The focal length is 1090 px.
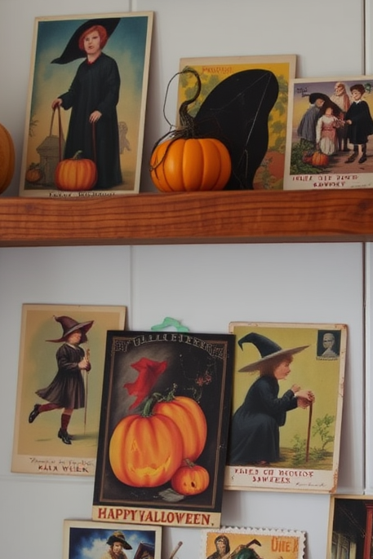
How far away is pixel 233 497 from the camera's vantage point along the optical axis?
137 cm

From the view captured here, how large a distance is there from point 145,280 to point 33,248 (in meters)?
0.16

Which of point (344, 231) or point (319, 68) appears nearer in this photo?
point (344, 231)

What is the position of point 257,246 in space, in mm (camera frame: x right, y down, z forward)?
(90, -41, 1383)

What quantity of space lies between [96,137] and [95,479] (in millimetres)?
444

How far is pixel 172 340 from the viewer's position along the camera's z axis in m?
1.41

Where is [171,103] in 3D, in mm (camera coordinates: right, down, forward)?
(-19, -227, 1418)

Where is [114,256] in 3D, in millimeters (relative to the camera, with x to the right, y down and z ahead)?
(-94, -30, 1438)

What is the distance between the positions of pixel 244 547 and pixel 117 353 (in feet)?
0.98

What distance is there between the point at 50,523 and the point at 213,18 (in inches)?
27.2

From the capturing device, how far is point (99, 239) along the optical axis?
1260 millimetres

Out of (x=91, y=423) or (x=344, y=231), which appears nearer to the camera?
(x=344, y=231)

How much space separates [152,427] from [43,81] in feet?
1.57

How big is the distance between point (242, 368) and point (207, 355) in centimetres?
5

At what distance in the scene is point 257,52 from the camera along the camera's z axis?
4.57 ft

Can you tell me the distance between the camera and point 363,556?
131 centimetres

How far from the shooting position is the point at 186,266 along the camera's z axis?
1410 millimetres

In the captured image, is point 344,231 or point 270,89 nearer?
point 344,231

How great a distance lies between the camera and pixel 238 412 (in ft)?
4.51

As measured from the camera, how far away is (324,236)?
119cm

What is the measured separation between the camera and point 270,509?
1357 mm
